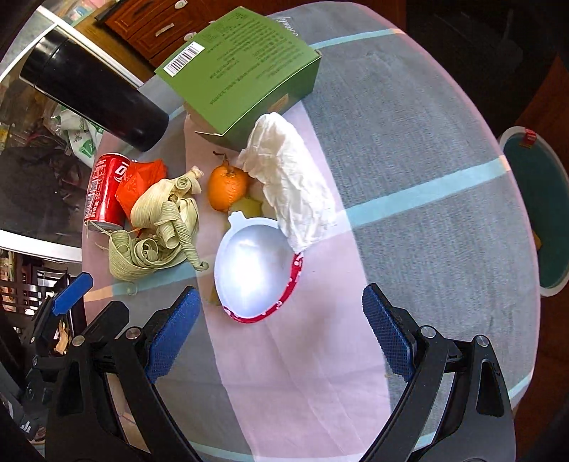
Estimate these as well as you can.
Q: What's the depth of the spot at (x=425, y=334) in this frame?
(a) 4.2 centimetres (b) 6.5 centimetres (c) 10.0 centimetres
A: b
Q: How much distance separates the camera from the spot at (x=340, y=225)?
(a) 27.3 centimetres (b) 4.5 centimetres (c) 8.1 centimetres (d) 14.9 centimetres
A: d
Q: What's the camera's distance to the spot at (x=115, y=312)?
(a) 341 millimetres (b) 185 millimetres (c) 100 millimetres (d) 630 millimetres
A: c
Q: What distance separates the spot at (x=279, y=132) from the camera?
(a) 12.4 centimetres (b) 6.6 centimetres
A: a
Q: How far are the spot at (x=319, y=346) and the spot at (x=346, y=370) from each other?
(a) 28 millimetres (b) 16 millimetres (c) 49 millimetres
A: a
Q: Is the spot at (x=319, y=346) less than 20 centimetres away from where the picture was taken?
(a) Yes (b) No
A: a
